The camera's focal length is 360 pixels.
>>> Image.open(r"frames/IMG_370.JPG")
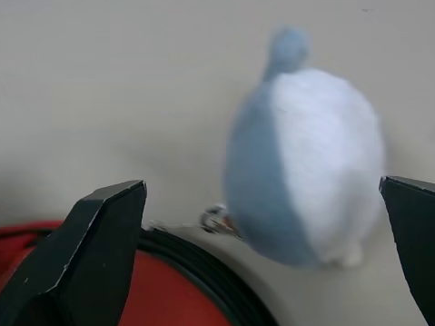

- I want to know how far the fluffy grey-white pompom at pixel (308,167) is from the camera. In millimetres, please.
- ~115 millimetres
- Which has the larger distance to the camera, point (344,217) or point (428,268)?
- Point (344,217)
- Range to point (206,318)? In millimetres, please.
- ~148 millimetres
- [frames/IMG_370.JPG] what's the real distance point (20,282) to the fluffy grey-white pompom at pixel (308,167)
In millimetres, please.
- ~85 millimetres
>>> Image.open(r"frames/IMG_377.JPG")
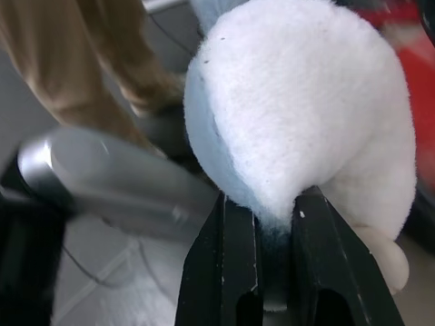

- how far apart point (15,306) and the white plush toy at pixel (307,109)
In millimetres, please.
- ~290 millimetres
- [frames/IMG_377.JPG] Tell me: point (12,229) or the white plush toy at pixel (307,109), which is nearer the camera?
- The white plush toy at pixel (307,109)
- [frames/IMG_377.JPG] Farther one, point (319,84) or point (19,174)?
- Point (19,174)
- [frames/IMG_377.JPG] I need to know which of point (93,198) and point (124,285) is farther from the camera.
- Point (124,285)
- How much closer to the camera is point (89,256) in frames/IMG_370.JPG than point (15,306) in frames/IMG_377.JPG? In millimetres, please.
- 210 millimetres
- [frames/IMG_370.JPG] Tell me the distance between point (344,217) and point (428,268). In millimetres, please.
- ~43 millimetres
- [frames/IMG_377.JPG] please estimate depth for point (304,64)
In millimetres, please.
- ~79 millimetres
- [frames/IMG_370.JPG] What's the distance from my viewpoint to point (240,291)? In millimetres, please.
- ~149 millimetres
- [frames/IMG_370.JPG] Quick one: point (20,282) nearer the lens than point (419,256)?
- Yep
